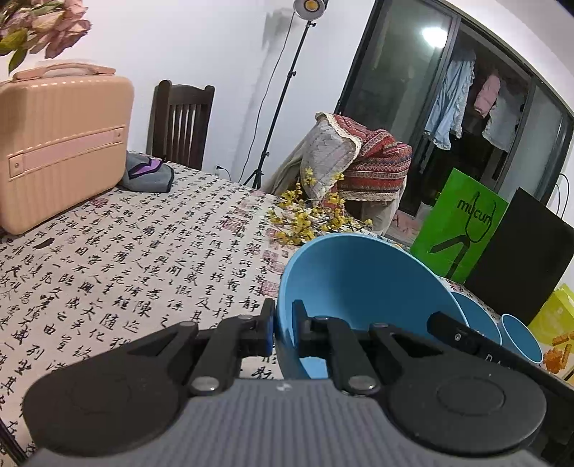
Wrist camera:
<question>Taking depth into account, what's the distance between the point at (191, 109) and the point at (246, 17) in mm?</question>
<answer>Somewhere around 656 mm.</answer>
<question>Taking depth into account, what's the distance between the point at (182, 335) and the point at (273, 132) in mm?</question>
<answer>Somewhere around 1809 mm.</answer>
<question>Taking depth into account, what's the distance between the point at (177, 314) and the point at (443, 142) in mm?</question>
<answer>Somewhere around 2816 mm.</answer>
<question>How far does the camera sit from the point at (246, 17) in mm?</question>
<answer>Somewhere near 1035 mm.</answer>
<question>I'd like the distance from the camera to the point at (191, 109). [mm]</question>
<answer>About 966 mm.</answer>
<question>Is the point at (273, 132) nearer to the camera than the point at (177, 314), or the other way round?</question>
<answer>That's the point at (177, 314).</answer>
